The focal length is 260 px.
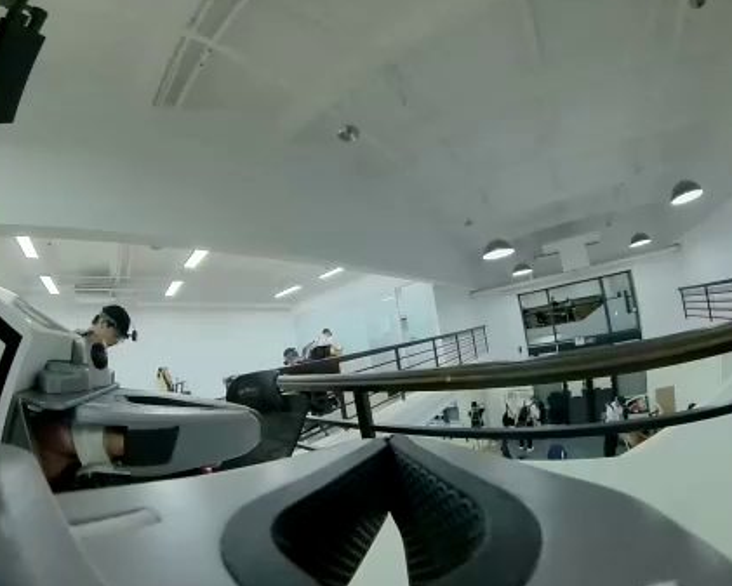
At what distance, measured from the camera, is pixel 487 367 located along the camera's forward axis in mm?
756

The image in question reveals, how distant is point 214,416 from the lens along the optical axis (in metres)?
0.12

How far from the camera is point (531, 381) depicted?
0.66 m

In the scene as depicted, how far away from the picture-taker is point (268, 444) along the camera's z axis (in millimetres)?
954

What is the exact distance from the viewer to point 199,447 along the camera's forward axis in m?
0.11

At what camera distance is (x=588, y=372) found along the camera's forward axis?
1.827 ft

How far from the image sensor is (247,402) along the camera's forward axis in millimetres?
1094

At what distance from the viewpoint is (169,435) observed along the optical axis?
4.10 inches

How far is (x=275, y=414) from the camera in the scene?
104.2 centimetres
